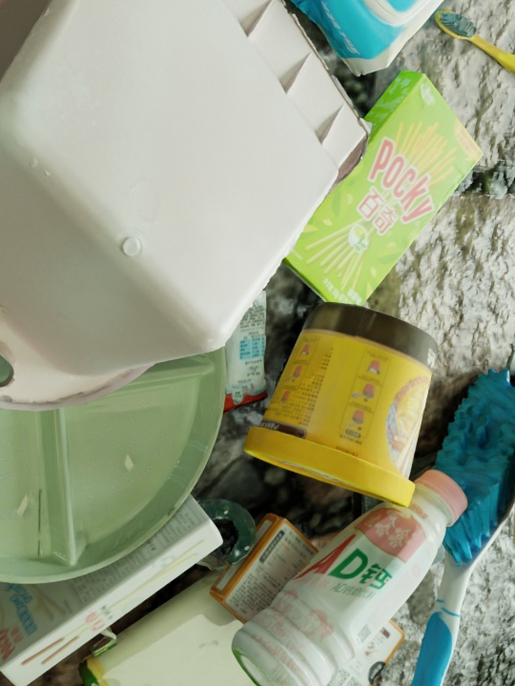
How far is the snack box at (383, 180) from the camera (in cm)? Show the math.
Edge pixels: (447, 104), (306, 284)
Physical span: about 16.0 cm
Span in pixels = sqrt((447 - 306)^2 + (284 - 104)^2) = 229 px
Focal length: about 880 px
Depth = focal length * physical span / span in pixels = 880 * 16.0 / 229 = 61.5 cm
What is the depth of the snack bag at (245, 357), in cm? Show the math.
Edge pixels: (260, 292), (260, 399)
Physical span: about 7.4 cm
Span in pixels = 399 - 292 = 107 px
Depth = focal length * physical span / span in pixels = 880 * 7.4 / 107 = 60.9 cm
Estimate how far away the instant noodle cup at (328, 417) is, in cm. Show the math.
Edge pixels: (380, 312), (324, 482)
Physical span: about 12.4 cm
Span in pixels = sqrt((380 - 324)^2 + (482 - 312)^2) = 179 px
Depth = focal length * physical span / span in pixels = 880 * 12.4 / 179 = 61.0 cm
